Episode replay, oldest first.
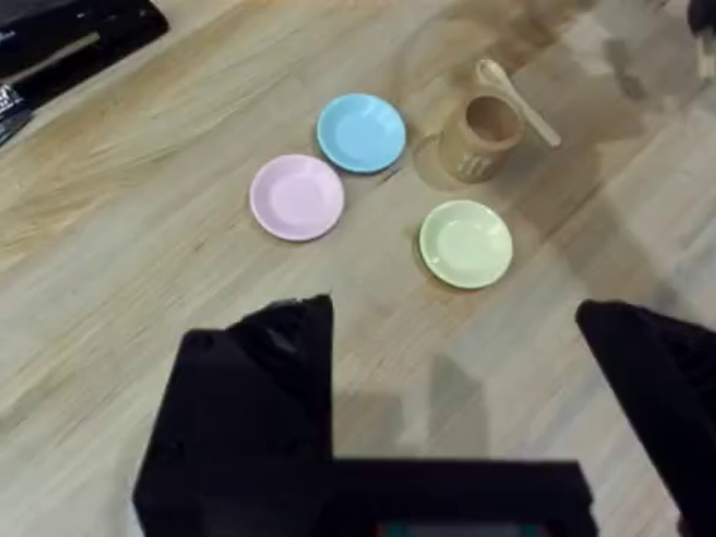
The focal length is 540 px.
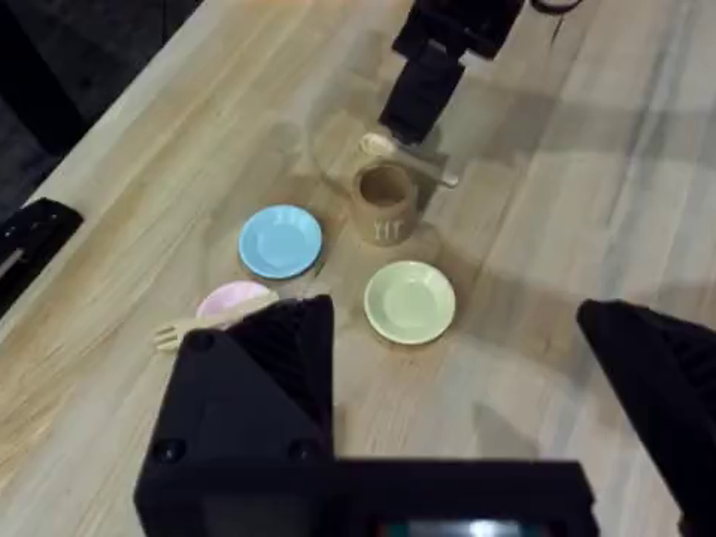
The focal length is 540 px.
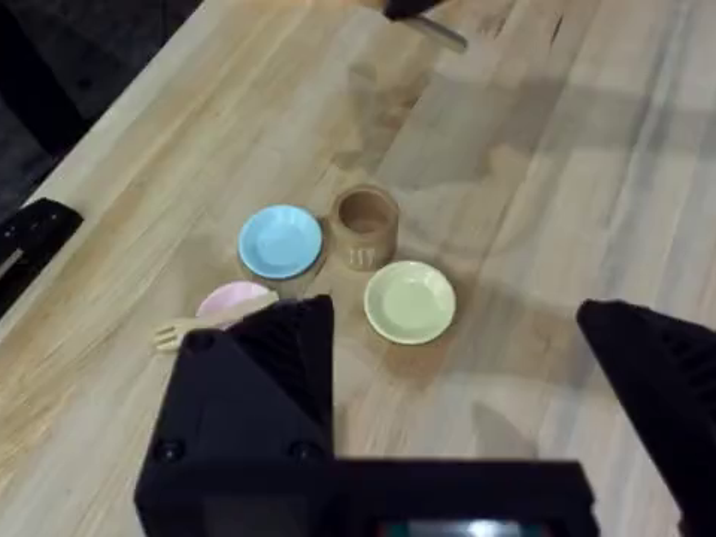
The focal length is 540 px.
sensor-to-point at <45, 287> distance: 506 mm
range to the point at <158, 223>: 536 mm
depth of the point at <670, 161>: 556 mm
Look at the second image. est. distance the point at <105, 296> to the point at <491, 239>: 368 mm
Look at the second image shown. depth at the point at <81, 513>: 415 mm
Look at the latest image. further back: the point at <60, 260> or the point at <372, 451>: the point at <60, 260>
